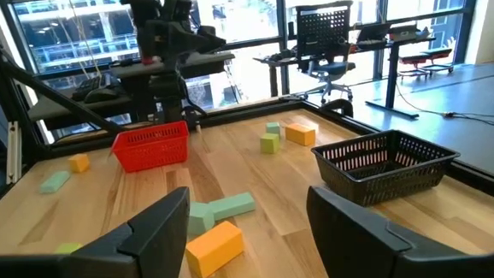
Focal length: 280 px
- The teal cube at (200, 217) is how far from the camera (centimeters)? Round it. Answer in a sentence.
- The teal cube at (200, 217) is at a depth of 35 cm.
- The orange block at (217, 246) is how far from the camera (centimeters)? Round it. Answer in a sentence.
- The orange block at (217, 246) is at a depth of 30 cm.
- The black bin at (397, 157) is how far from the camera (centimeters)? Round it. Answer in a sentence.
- The black bin at (397, 157) is at a depth of 45 cm.
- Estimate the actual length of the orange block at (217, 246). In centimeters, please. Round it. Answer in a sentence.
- The longest side of the orange block at (217, 246) is approximately 7 cm.
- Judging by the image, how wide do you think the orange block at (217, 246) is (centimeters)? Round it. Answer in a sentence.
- The orange block at (217, 246) measures 4 cm across.
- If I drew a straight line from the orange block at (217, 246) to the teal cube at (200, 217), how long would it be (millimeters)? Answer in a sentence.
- In the real scene, the orange block at (217, 246) and the teal cube at (200, 217) are separated by 62 mm, point to point.
